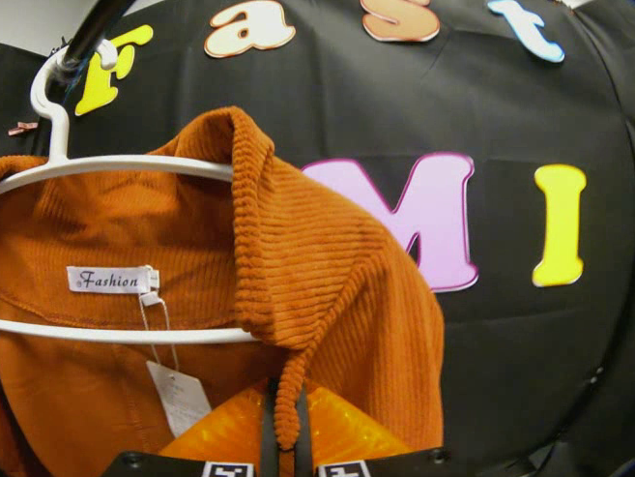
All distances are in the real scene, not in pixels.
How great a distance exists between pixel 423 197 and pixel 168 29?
84.8 centimetres

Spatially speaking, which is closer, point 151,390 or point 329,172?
point 151,390

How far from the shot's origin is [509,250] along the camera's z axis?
56.7 cm

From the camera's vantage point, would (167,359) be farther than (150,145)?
No

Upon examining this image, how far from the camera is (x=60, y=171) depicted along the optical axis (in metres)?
0.11

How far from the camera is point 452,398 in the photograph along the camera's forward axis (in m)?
0.59

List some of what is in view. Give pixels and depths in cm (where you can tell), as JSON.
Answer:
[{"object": "paper tag", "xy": [176, 396], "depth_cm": 14.2}, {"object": "jacket", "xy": [340, 270]}]

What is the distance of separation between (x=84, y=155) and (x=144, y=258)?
784 millimetres

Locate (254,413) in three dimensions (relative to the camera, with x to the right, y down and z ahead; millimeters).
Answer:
(-22, 77, 100)

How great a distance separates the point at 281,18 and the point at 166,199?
0.76m

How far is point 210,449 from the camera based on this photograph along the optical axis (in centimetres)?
7.2

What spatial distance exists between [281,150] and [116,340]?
56.0 cm

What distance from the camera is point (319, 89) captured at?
600 mm

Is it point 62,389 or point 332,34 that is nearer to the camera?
point 62,389

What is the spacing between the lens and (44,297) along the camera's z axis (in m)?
0.12

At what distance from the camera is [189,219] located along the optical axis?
5.81 inches

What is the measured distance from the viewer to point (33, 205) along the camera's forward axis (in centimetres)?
11.8

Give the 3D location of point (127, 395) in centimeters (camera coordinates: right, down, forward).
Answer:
(-11.5, 11.2, 14.1)
